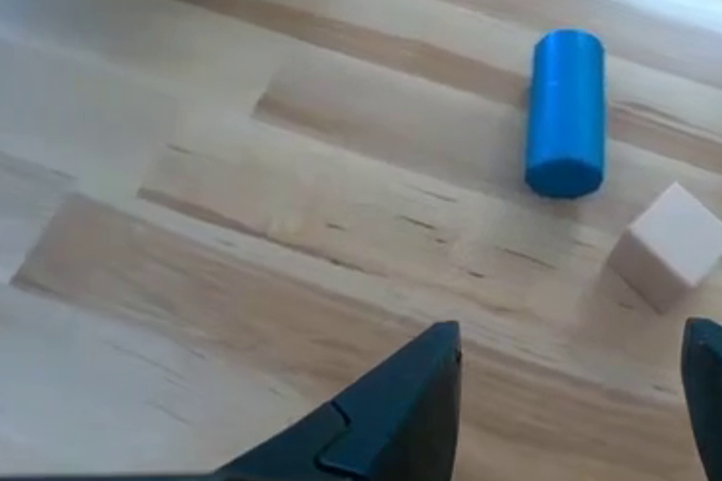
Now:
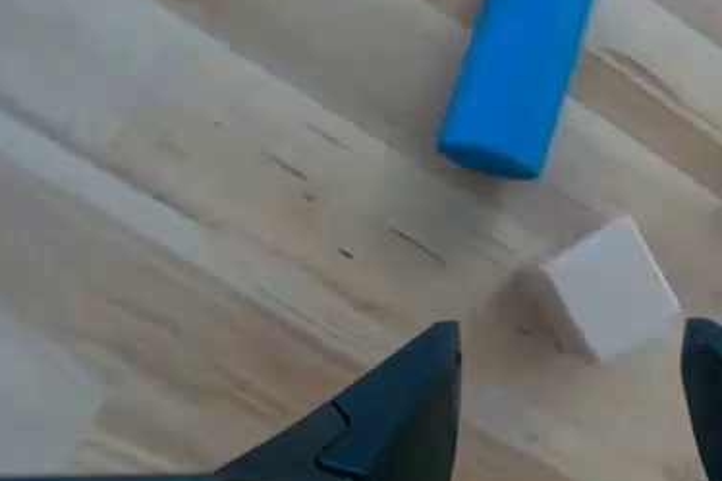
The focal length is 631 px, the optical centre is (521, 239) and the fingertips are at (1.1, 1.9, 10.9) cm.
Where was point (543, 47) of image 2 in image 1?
[581, 89]
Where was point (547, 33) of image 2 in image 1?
[581, 81]
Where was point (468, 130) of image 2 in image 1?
[544, 152]
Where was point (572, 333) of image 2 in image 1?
[665, 274]
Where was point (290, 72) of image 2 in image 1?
[407, 162]
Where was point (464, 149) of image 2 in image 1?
[545, 168]
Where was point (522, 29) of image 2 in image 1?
[564, 82]
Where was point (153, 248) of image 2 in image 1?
[335, 297]
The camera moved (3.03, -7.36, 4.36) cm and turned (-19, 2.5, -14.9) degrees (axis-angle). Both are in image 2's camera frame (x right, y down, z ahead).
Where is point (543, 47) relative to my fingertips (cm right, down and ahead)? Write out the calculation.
Match in image 1: (581, 89)
Lens distortion: small
With the camera's turn undone = (581, 89) rotated by (19, -2.5, 14.9) degrees = (631, -136)
Disparity in y = -136 - 47 = -183 px
Pixels from centre = -136 - 239 = -375 px
Depth = (focal length · move down - pixels from centre · move ahead) / disparity = (631 · (-7.36) - (-375) · 4.36) / (-183) = (-4644.16 - (-1635)) / (-183) = -3009.16 / (-183) = 16.4 cm
Right of the camera = (x - centre x) · depth / focal length = (543 - 521) · 16.4 / 631 = 0.6 cm
Down from the camera = (y - centre y) · depth / focal length = (47 - 239) · 16.4 / 631 = -5.0 cm
Offset = (right, down, depth) - fingertips = (0.6, -5.0, 16.4) - (1.1, 1.9, 10.9) = (-0.5, -6.9, 5.5) cm
Between the fingers? no
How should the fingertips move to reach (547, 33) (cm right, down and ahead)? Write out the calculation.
Match in image 1: (581, 81)
Lens distortion: small
With the camera's turn undone = (581, 81) rotated by (19, -2.5, 14.9) degrees = (634, -146)
Disparity in y = -146 - 33 = -179 px
Pixels from centre = -146 - 239 = -385 px
Depth = (focal length · move down - pixels from centre · move ahead) / disparity = (631 · (-7.36) - (-385) · 4.36) / (-179) = (-4644.16 - (-1678.6)) / (-179) = -2965.56 / (-179) = 16.6 cm
Right of the camera = (x - centre x) · depth / focal length = (547 - 521) · 16.6 / 631 = 0.7 cm
Down from the camera = (y - centre y) · depth / focal length = (33 - 239) · 16.6 / 631 = -5.4 cm
Offset = (right, down, depth) - fingertips = (0.7, -5.4, 16.6) - (1.1, 1.9, 10.9) = (-0.4, -7.3, 5.7) cm
Between the fingers? no
